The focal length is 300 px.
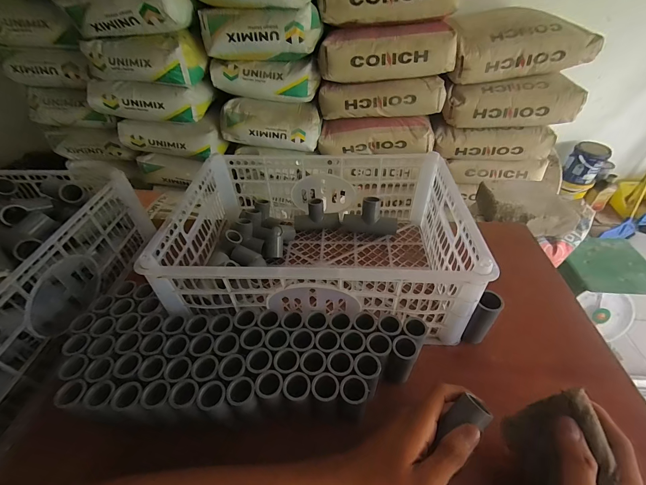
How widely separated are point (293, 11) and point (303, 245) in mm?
726

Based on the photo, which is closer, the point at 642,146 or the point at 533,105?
the point at 533,105

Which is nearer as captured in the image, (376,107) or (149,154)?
(376,107)

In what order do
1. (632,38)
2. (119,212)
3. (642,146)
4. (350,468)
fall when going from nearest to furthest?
(350,468)
(119,212)
(632,38)
(642,146)

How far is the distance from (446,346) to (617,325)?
0.98 m

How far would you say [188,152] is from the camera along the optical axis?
1073mm

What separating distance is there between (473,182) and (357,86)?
575mm

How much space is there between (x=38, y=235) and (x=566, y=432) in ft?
2.18

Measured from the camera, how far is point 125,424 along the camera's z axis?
0.28m

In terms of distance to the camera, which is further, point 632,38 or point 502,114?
point 632,38

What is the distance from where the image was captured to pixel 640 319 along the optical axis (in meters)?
1.26

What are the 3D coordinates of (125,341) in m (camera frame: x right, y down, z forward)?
(-0.227, 0.113, 0.343)

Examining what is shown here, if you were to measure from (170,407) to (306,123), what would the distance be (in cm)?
92.6

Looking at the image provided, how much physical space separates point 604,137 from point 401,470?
2.17 metres

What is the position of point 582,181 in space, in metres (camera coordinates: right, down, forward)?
(1.357, -0.319, 1.559)

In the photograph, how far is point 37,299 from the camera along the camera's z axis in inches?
13.92

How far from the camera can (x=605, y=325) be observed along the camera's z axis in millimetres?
978

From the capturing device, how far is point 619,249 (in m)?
0.96

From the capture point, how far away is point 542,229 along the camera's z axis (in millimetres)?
818

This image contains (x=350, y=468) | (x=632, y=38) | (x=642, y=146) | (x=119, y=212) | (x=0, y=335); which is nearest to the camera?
(x=350, y=468)

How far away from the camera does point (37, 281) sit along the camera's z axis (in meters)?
0.35

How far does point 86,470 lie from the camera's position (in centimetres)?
25.5

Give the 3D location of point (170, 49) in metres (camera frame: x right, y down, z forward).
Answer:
(-0.460, -0.583, 0.901)
